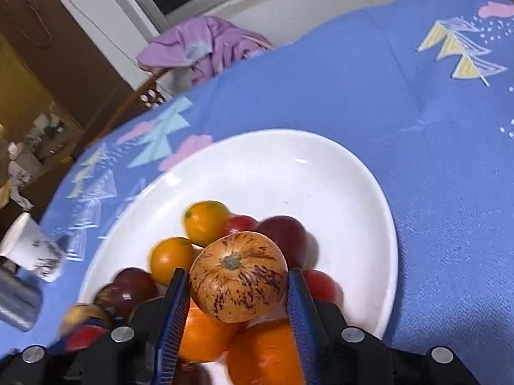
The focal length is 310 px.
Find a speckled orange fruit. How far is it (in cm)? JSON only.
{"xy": [238, 276], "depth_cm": 11.0}
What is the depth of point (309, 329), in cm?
8.2
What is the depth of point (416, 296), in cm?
14.8
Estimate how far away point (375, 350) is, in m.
0.07
